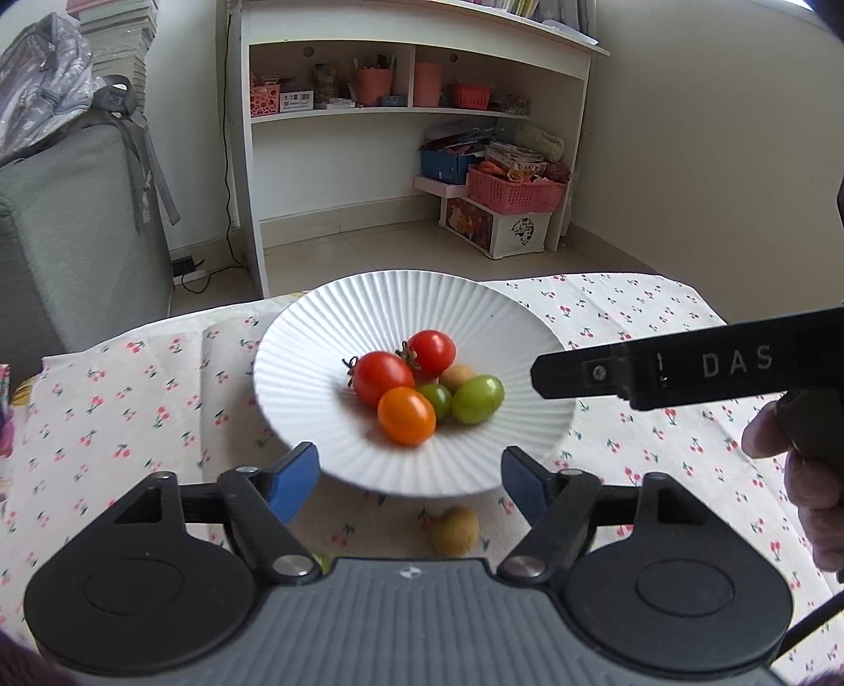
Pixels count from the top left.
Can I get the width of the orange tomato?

My estimate is 31 mm.

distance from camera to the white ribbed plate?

Its depth is about 285 mm.

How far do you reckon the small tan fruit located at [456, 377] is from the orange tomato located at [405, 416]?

Approximately 56 mm.

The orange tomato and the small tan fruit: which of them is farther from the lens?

The small tan fruit lies farther out.

